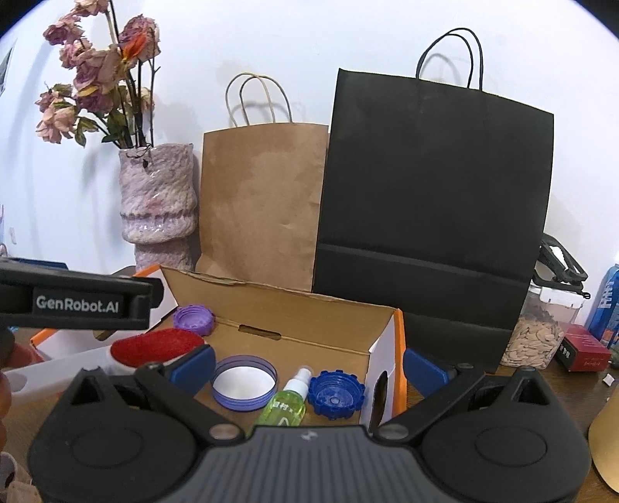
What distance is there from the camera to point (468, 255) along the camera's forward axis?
27.2 centimetres

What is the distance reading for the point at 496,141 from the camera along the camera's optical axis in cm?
22.3

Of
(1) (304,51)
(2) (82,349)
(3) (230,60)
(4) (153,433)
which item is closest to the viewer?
(4) (153,433)

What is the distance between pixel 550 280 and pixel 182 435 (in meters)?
0.370

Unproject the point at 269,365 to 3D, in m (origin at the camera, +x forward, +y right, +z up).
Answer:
(0.285, -0.043, -0.088)

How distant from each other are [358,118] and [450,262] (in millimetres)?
179

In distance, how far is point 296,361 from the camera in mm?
316

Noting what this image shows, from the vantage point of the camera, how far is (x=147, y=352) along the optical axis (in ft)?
0.712

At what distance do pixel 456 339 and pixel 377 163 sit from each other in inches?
8.60

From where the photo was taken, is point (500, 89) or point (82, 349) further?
point (500, 89)

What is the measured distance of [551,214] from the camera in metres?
0.312

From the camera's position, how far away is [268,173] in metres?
0.348

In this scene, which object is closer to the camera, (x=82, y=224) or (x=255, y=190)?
(x=255, y=190)

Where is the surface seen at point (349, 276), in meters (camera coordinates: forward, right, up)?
(0.317, 0.042, 0.003)

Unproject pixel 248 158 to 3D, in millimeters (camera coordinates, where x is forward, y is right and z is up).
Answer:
(356, -84, 163)

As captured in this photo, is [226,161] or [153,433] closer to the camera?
[153,433]

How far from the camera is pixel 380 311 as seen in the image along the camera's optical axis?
307 millimetres

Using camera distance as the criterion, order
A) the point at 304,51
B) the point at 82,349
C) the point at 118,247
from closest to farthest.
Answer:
the point at 82,349
the point at 304,51
the point at 118,247

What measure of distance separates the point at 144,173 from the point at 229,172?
126 mm

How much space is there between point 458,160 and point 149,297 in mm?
286

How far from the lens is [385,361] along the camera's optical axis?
0.256 m

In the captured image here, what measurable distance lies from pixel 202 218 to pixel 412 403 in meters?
0.386

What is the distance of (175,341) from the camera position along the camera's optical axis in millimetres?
258
